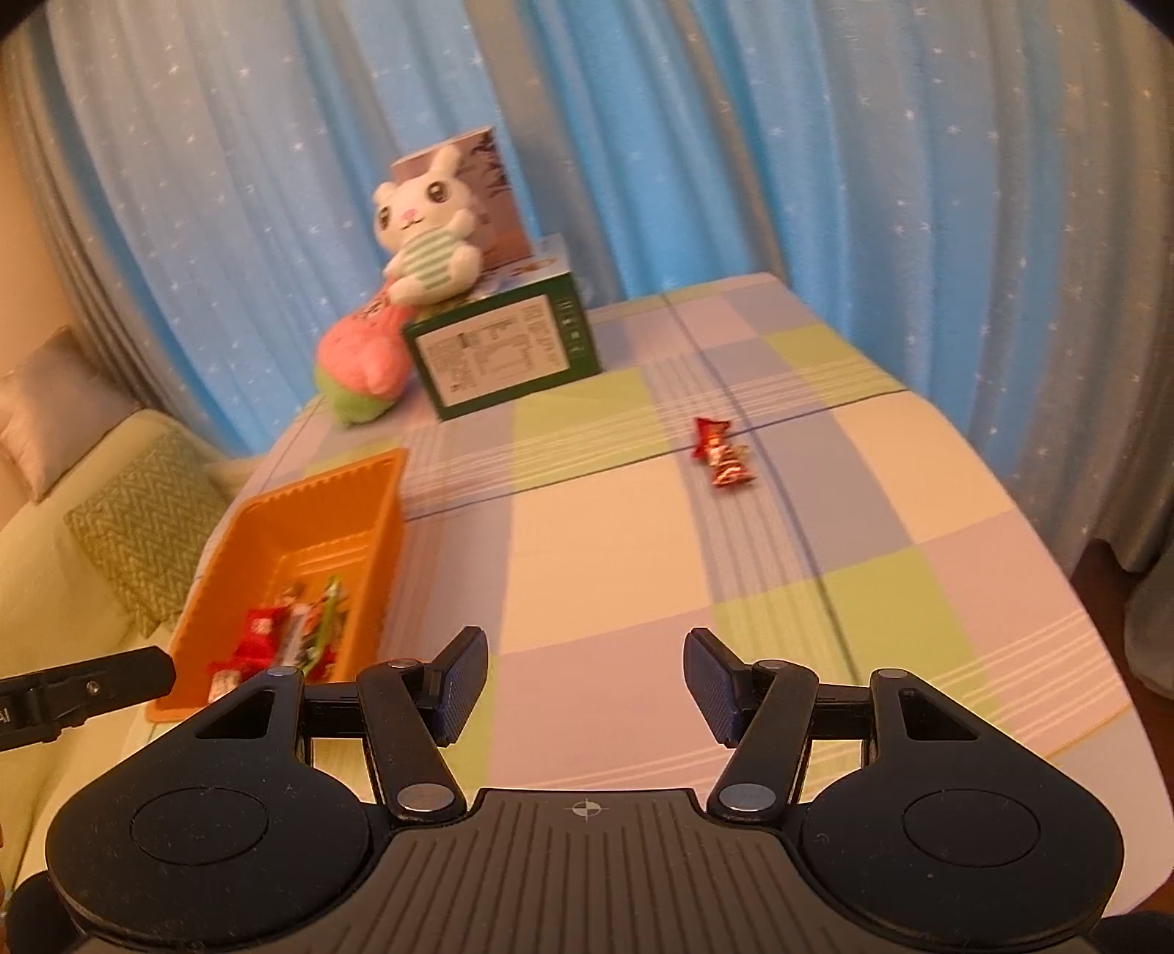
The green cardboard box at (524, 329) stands 5.0 inches high.
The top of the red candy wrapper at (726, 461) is 0.7 inches above the tabletop.
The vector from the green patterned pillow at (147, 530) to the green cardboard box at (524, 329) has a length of 42.8 inches.
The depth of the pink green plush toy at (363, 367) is 25.2 inches.
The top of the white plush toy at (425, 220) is 10.6 inches above the tabletop.
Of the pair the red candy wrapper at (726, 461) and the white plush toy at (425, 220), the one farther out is the white plush toy.
